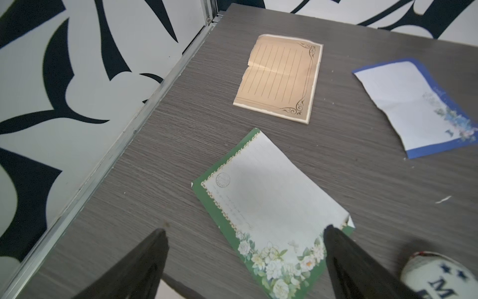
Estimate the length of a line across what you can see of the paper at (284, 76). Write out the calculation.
True span ≈ 12.8 cm
Opposite edges: (248, 67), (315, 84)
Apparent span = √((315 - 248)² + (84 - 67)²) = 69 px
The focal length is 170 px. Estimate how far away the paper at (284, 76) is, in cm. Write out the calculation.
Depth = focal length · true span / apparent span = 170 · 12.8 / 69 = 31.5 cm
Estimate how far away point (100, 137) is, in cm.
29.1
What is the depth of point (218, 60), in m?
0.339
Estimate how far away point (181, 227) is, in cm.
20.0
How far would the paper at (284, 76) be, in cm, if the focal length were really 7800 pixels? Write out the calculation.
Depth = focal length · true span / apparent span = 7800 · 12.8 / 69 = 1447.0 cm
